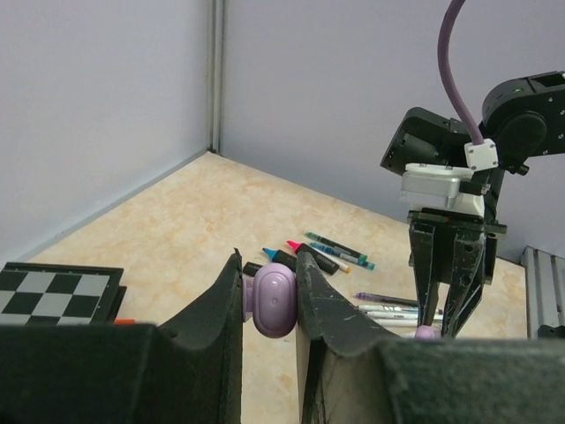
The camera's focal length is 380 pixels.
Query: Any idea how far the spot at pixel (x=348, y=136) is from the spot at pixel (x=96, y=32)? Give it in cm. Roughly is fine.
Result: Around 50 centimetres.
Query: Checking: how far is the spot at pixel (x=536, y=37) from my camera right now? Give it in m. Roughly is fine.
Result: Around 0.59 metres.
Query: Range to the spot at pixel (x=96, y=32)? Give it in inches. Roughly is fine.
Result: Around 23 inches.
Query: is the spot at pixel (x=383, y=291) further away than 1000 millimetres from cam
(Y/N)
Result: N.
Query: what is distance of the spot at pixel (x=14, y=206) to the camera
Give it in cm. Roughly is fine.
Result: Around 55 centimetres.
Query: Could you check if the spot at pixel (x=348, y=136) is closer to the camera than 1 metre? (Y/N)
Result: Y.
